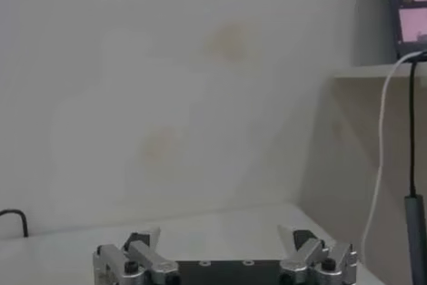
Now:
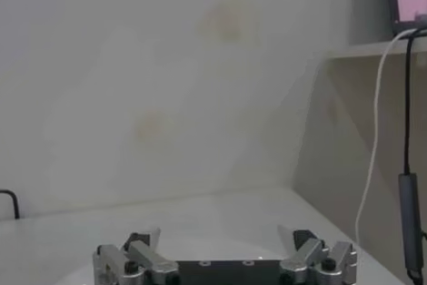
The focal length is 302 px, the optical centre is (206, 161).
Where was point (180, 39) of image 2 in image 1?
[186, 61]
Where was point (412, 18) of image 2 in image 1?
[415, 39]
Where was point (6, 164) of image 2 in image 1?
[16, 183]
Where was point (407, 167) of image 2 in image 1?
[413, 189]
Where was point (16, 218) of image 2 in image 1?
[25, 237]
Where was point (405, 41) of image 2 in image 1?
[409, 65]
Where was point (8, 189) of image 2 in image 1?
[18, 209]
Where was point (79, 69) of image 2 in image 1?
[88, 91]
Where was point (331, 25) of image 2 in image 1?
[335, 46]
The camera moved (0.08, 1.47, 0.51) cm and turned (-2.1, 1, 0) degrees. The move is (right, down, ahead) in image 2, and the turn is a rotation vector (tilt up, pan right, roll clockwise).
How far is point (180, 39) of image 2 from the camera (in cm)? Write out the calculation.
In image 1: (186, 61)
Lens distortion: small
Corrected for the turn = (186, 61) rotated by (2.1, -1, 0) degrees = (180, 48)
Parallax in y = 48 - 39 = 9 px, too small to triangulate
Estimated depth ≈ 51.1 cm
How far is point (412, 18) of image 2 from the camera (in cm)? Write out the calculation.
In image 1: (415, 39)
Lens distortion: small
Corrected for the turn = (415, 39) rotated by (2.1, -1, 0) degrees = (410, 27)
Parallax in y = 27 - 18 = 9 px, too small to triangulate
Estimated depth ≈ 49.8 cm
